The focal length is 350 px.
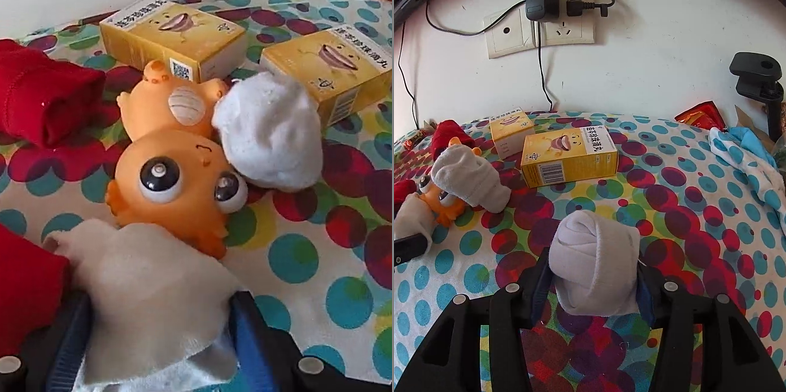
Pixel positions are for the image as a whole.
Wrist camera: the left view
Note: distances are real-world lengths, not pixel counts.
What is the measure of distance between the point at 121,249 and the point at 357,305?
109 mm

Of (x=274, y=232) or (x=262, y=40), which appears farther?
(x=262, y=40)

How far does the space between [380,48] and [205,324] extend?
0.677ft

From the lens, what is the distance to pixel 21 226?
163 mm

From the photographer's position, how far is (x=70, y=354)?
84 millimetres

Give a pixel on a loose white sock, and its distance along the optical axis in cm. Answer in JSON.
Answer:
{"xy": [153, 301], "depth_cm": 10.3}

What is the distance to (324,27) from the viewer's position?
0.258 m

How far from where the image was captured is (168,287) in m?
0.105

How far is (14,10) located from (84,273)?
0.247 m

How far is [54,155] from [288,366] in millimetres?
166

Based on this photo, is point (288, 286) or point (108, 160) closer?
point (288, 286)

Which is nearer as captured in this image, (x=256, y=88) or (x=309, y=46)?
(x=256, y=88)

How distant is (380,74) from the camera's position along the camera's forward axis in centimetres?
18.3

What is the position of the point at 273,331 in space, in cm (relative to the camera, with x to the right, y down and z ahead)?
(2.3, 3.8, 9.2)

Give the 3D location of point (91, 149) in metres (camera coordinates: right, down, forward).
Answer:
(-0.059, -0.026, 0.188)

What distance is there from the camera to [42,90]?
0.155 meters

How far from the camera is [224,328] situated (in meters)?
0.109

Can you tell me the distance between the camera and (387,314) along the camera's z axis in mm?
139
